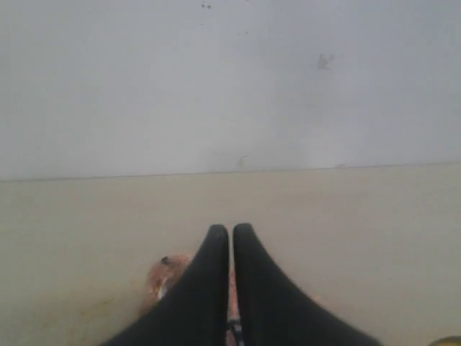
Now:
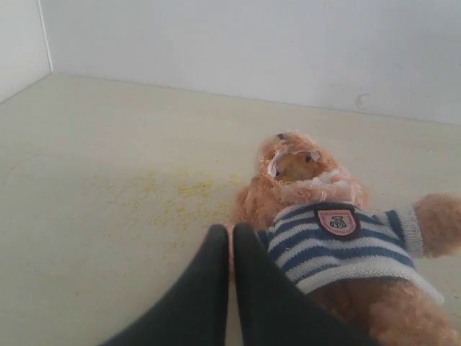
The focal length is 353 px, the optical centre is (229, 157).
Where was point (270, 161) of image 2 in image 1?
[159, 289]
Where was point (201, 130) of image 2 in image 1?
[97, 229]
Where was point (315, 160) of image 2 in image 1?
hidden
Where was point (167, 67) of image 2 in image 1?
[51, 160]
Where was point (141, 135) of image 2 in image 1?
[33, 253]
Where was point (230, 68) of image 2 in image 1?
[118, 153]
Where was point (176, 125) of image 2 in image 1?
[70, 227]
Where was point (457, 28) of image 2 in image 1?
[307, 98]
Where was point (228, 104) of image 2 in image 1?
[122, 187]
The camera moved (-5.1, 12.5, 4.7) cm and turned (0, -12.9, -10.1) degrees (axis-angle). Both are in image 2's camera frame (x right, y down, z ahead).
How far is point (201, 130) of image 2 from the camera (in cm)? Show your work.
In image 1: (97, 229)
Lens distortion: small
With the camera's turn undone = (97, 229) rotated by (0, 12.9, 10.1) degrees = (172, 209)
Parallax in y = 209 - 130 = 79 px
Pixels from centre = 209 - 157 = 52 px
Depth = (focal length * move down - pixels from centre * move ahead) / parallax = (353 * 12.5 - 52 * 4.7) / 79 = (4412.5 - 244.4) / 79 = 4168.1 / 79 = 52.8 cm
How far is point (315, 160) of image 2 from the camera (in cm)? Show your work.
In image 1: hidden, so can't triangulate
Depth by eye ~ 34.2 cm
